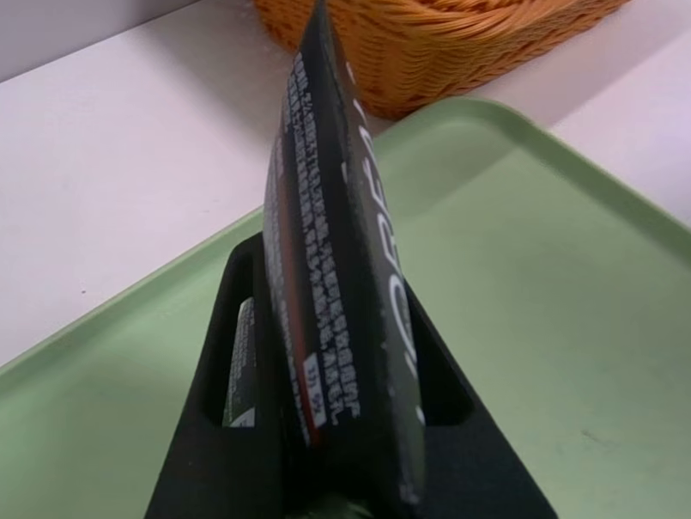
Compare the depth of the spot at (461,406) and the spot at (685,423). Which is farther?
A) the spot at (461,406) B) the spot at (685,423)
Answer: B)
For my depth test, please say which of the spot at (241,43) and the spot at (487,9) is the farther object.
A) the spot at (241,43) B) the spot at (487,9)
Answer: A)
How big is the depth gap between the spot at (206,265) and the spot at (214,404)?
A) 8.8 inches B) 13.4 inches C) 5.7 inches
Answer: C)
